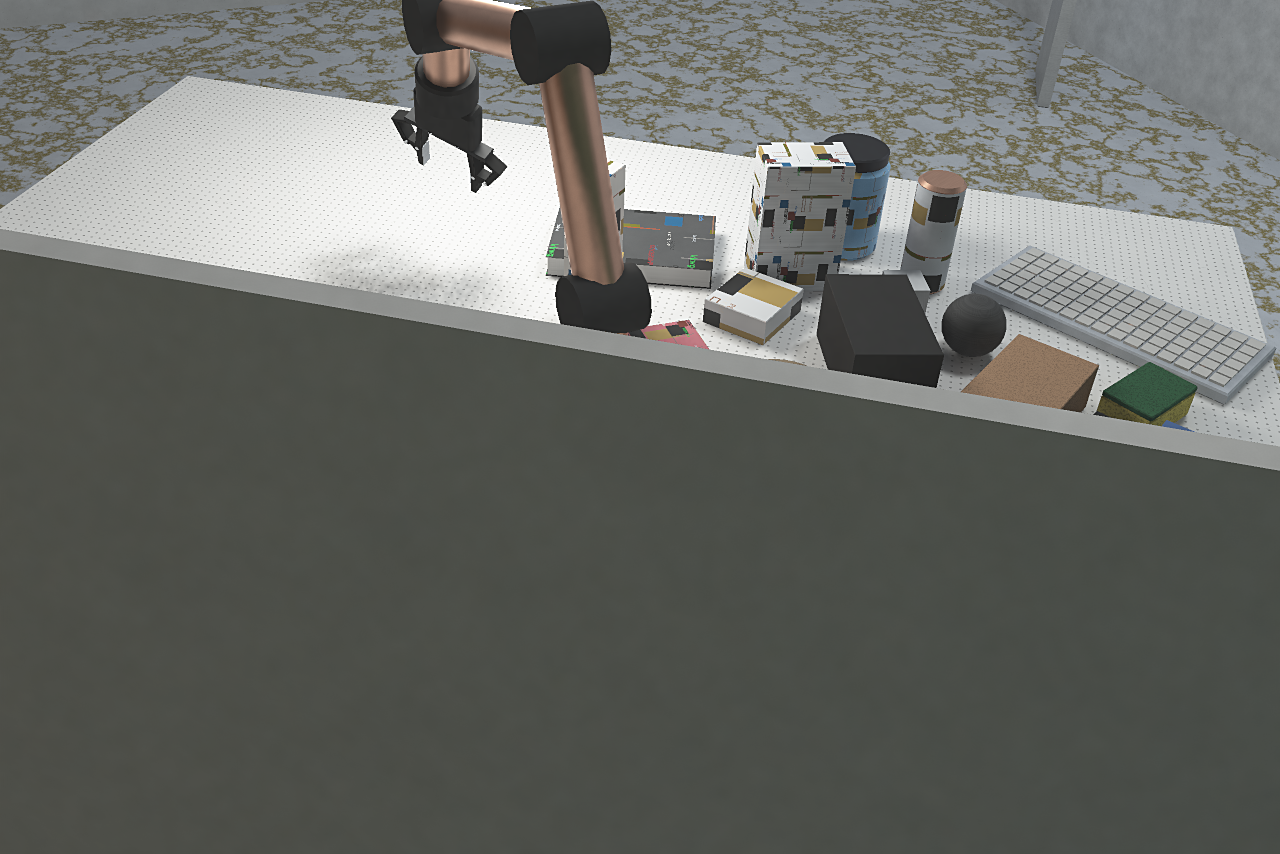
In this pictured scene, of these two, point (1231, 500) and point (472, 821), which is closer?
point (1231, 500)

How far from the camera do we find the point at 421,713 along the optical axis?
2.792ft

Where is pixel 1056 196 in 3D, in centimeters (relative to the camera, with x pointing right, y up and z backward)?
(109.8, 60.8, -327.9)

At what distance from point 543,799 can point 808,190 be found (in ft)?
2.42

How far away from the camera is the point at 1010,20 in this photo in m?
4.35

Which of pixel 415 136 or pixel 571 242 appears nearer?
pixel 571 242

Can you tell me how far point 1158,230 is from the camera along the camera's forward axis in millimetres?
1576

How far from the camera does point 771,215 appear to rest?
53.23 inches

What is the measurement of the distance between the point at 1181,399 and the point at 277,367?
905mm

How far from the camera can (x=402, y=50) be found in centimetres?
387.8

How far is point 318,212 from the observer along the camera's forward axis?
4.966 ft

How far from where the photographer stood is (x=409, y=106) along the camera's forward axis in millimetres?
3547

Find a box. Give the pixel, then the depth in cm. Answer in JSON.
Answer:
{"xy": [877, 329], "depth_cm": 121.9}

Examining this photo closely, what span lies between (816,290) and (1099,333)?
31.0 cm

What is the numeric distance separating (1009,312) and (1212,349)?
214mm

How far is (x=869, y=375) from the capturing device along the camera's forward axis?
3.930 ft

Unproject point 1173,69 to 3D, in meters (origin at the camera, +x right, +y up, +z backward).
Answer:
(1.636, 1.097, -3.816)

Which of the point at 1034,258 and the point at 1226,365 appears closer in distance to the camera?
the point at 1226,365
